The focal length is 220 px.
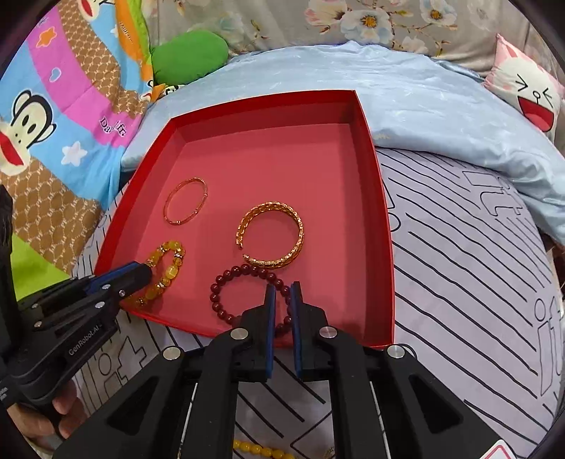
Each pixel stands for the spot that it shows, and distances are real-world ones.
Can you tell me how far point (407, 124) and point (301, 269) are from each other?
0.756 ft

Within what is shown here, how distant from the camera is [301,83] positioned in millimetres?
358

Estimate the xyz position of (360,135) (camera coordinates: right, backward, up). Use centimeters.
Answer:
(7.4, -18.7, 10.0)

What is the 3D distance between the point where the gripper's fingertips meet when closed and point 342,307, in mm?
45

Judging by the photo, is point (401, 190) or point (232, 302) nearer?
point (232, 302)

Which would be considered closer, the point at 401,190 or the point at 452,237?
the point at 452,237

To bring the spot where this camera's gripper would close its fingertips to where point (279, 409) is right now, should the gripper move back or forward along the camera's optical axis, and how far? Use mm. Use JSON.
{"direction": "back", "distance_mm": 19}

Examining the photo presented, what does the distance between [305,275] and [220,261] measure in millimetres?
73

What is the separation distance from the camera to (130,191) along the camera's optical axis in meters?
0.191

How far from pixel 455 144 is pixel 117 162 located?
0.561 meters

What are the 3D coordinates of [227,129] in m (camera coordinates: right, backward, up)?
(-0.073, -0.257, 0.143)

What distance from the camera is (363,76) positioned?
36.4 centimetres

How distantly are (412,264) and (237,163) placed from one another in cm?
20.3

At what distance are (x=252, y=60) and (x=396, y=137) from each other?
2.462ft

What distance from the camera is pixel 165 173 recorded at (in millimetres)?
245

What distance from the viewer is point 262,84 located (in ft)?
1.283

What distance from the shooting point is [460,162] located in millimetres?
213

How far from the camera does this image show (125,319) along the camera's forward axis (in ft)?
0.543

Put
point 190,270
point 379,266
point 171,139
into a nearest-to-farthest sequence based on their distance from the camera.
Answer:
point 379,266 < point 190,270 < point 171,139

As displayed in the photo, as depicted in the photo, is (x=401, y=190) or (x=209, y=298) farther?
(x=401, y=190)

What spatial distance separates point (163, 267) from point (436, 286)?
0.239 m

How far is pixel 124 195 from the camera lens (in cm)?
18.4

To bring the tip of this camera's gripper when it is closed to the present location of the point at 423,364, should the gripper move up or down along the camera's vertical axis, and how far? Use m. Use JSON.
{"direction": "down", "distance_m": 0.050}

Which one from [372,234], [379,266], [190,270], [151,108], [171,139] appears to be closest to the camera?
[379,266]

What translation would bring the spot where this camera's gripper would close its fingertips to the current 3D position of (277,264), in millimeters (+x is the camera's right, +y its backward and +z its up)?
(-6, -36, 16)

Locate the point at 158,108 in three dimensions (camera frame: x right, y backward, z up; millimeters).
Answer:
(-353, -465, 365)

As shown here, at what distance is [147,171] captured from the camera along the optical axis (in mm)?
214
